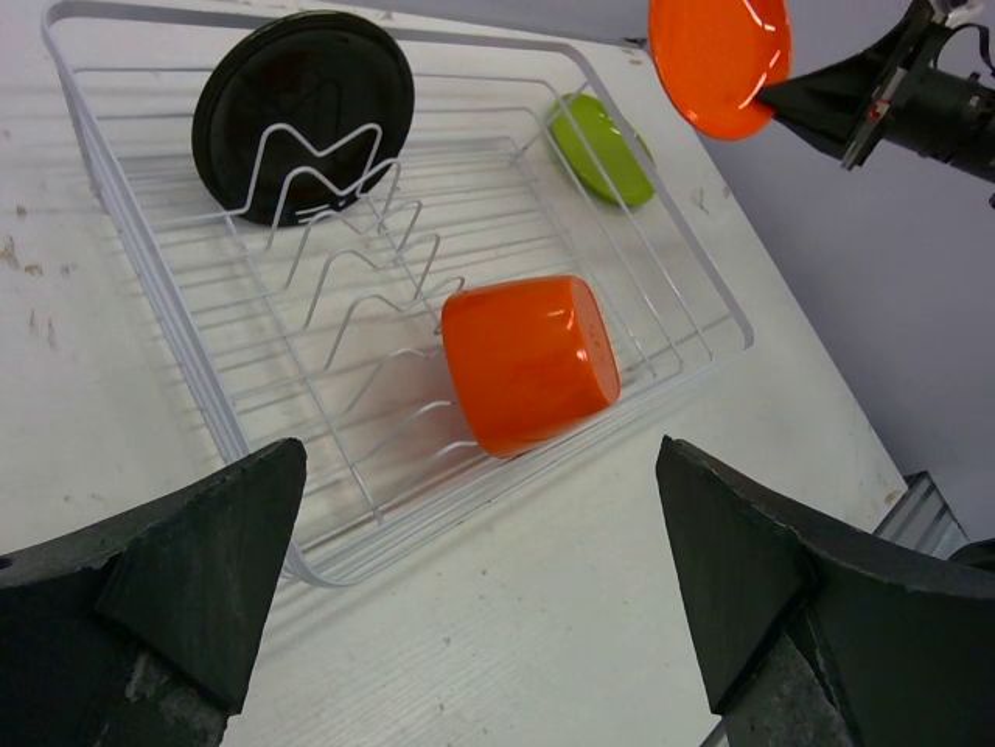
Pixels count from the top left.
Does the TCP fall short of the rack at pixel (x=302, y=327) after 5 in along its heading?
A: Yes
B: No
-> A
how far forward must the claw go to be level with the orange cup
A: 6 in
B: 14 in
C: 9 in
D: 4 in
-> A
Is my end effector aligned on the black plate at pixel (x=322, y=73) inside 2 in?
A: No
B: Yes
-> A
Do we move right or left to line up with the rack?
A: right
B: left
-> B
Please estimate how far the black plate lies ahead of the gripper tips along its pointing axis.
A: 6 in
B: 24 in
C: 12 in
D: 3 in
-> C
